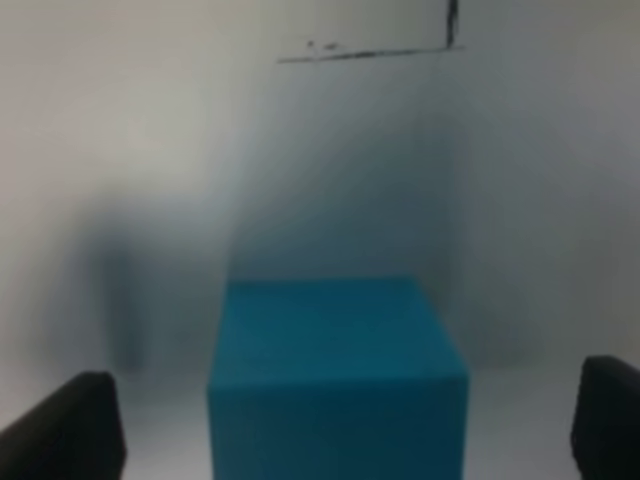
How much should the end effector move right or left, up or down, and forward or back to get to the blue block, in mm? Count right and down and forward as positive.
(0, -16, -18)

